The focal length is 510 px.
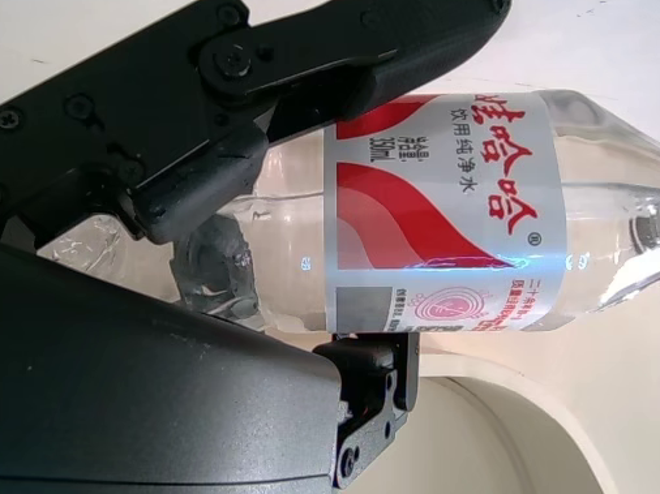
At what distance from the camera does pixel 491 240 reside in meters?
0.103

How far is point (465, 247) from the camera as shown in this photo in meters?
0.103

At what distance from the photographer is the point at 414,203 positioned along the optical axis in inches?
4.04

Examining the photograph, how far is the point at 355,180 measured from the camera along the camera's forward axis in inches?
4.06

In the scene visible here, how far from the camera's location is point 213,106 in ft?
0.254
